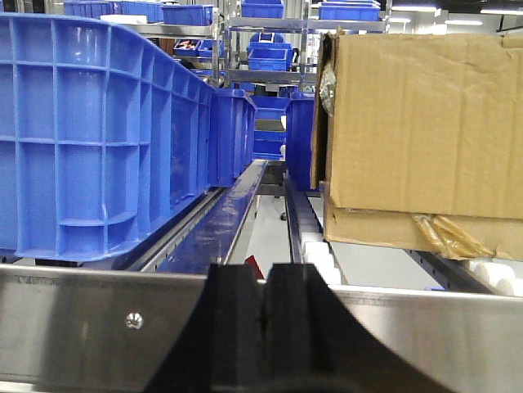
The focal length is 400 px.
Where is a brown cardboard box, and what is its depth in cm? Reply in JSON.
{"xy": [417, 131], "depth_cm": 36.3}
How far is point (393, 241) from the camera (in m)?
0.383
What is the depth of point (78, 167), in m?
0.278
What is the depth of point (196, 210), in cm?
52.4
